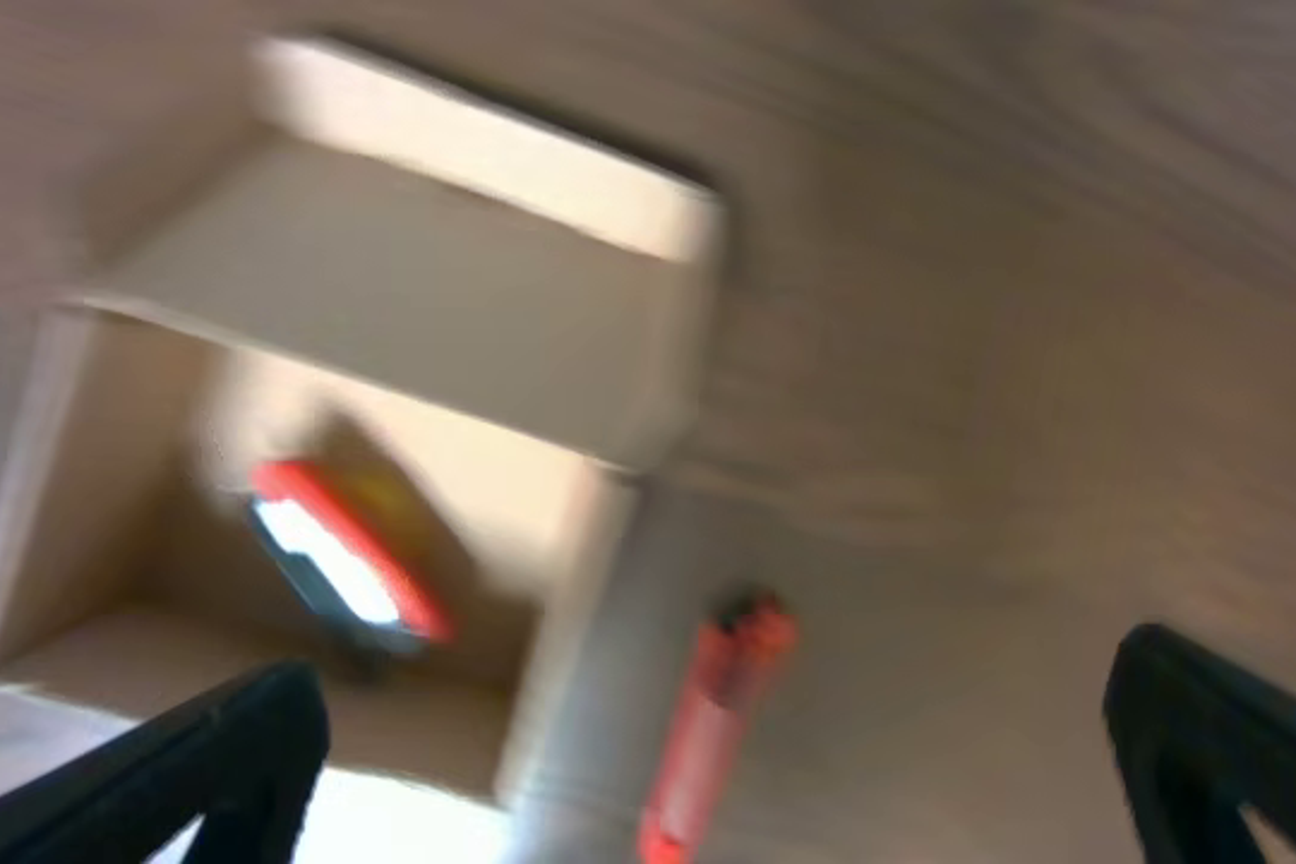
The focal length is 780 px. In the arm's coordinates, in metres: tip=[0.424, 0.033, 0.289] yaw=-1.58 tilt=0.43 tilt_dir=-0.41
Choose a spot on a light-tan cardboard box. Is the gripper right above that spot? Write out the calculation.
Light-tan cardboard box: pixel (414, 301)
Where the gripper would land: (589, 478)
Offset right in the picture ~ -0.073 m
Offset up in the picture ~ 0.077 m
Picture right, in the arm's axes = (cos(yaw), sin(yaw)) = (cos(-1.58), sin(-1.58)) = (-0.009, -1.000)
Picture up, in the arm's axes = (-sin(yaw), cos(yaw)) = (1.000, -0.009)
Move = offset right * picture right + offset up * picture up = -0.073 * (-0.009, -1.000) + 0.077 * (1.000, -0.009) = (0.078, 0.072) m
Target = tip + move = (0.424, 0.033) + (0.078, 0.072) = (0.502, 0.105) m
Length of the move = sqrt(0.078**2 + 0.072**2) = 0.106 m
Lined up (within 0.02 m)? 0.106 >= 0.02, so no
